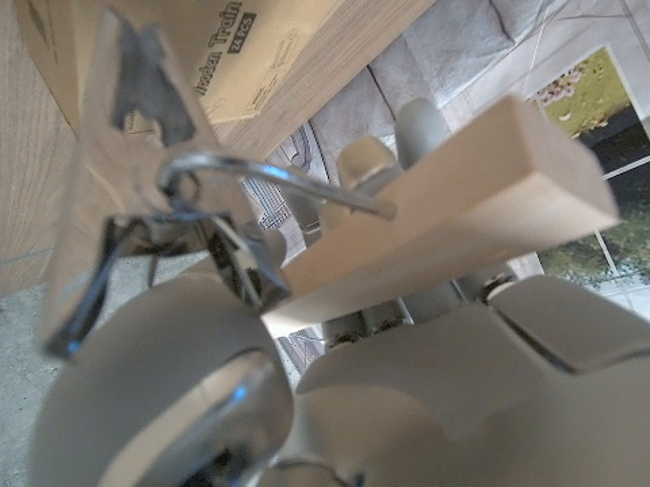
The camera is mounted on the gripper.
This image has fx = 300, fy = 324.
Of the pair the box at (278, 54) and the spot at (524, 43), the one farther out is the spot at (524, 43).
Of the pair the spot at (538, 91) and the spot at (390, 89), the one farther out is the spot at (390, 89).
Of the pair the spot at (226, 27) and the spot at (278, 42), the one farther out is the spot at (278, 42).
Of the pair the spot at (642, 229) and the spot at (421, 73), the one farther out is the spot at (421, 73).
